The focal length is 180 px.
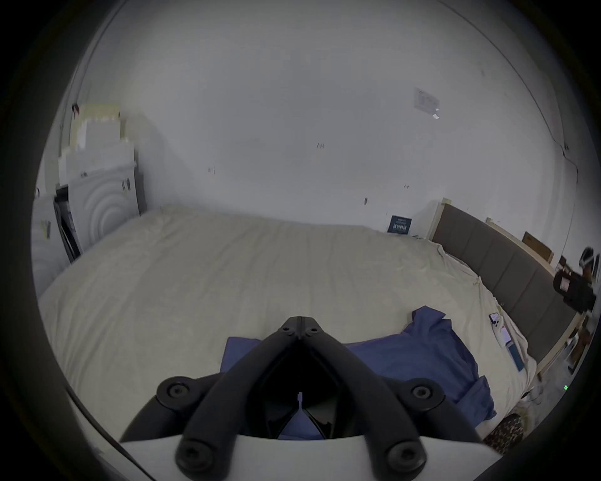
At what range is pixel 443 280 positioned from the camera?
63.1 cm

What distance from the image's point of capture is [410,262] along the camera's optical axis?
2.458ft

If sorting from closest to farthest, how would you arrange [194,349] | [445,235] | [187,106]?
[194,349] < [187,106] < [445,235]

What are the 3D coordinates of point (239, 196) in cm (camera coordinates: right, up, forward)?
(-38.1, 27.7, 103.6)

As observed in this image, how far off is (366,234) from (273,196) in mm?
601

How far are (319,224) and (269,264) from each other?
57.2 centimetres

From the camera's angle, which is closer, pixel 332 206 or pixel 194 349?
pixel 194 349

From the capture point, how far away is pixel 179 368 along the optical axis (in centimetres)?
23.8

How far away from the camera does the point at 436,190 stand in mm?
1017

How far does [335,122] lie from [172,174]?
3.599 ft

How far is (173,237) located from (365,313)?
80.4 cm

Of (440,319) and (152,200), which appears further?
(152,200)

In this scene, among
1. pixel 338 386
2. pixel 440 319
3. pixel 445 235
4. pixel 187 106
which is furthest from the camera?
pixel 445 235

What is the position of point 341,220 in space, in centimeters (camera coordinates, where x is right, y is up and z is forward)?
(26.0, 13.4, 111.6)

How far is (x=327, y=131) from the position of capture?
0.879 meters

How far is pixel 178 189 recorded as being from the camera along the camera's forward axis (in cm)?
99.2

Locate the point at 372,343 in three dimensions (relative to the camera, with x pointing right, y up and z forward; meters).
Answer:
(0.174, -0.251, 0.367)

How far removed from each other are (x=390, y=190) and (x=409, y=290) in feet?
2.332

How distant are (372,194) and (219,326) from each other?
106.5 cm

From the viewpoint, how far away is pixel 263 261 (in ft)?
2.028

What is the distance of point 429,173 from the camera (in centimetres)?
96.3

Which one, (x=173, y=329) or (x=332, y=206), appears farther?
(x=332, y=206)

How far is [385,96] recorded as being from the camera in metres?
0.758
